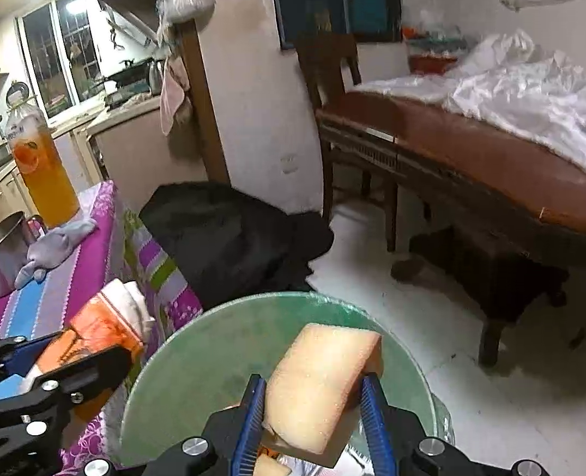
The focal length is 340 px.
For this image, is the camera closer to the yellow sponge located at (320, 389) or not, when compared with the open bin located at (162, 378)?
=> Yes.
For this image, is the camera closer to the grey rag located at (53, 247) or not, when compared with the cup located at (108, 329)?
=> No.
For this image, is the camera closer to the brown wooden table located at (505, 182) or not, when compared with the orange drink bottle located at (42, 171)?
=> Yes.
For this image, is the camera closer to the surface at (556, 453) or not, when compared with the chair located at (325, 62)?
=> Yes.
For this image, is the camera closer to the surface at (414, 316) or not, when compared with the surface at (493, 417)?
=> No.
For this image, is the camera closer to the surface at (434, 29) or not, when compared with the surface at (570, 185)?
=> No.
